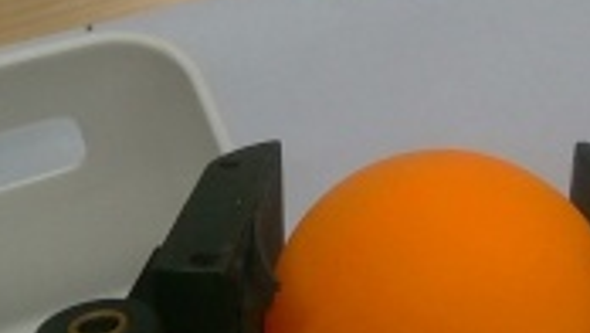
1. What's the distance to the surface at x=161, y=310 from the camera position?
Around 7.8 centimeters.
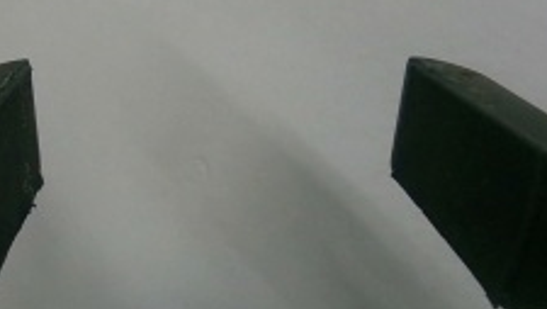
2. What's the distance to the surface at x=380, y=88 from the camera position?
Around 14.5 centimeters.
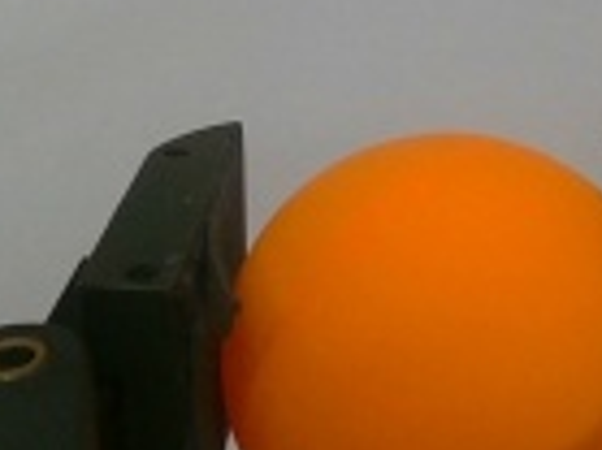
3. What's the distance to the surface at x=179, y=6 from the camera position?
Around 23.9 centimeters.
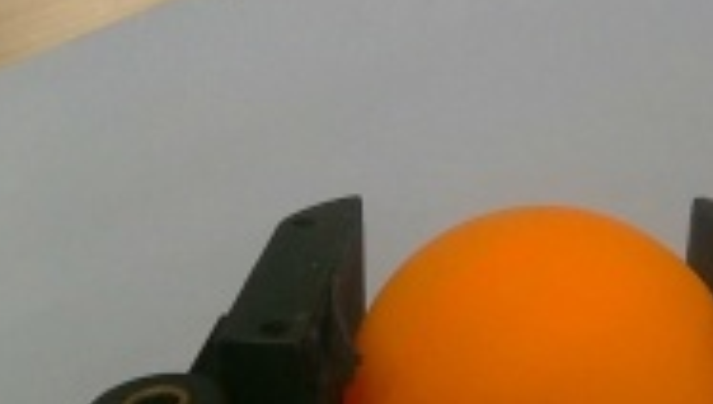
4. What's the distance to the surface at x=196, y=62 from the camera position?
Around 30.4 centimeters.
